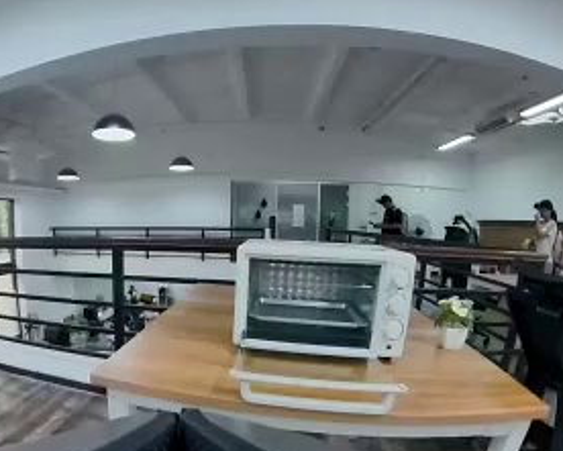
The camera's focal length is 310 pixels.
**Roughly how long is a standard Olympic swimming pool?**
50 metres

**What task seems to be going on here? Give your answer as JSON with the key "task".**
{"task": "opening or closing the door of a toaster oven"}

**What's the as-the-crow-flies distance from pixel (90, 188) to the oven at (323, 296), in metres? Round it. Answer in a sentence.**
A string stretched from pixel (90, 188) to the oven at (323, 296) would measure 6.1 m.

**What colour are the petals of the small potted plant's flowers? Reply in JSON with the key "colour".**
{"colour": "white"}

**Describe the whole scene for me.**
A white toaster oven sits on a wooden table with its door lowered, next to a small potted plant. Behind it are dark railings and a large white room with hanging lamps, where a couple of people can be seen in the background. Two dark gripper parts show at the bottom edge of the view.

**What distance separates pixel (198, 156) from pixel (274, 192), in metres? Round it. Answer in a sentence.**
Pixel (274, 192) lies at a distance from pixel (198, 156) of about 1.7 m.

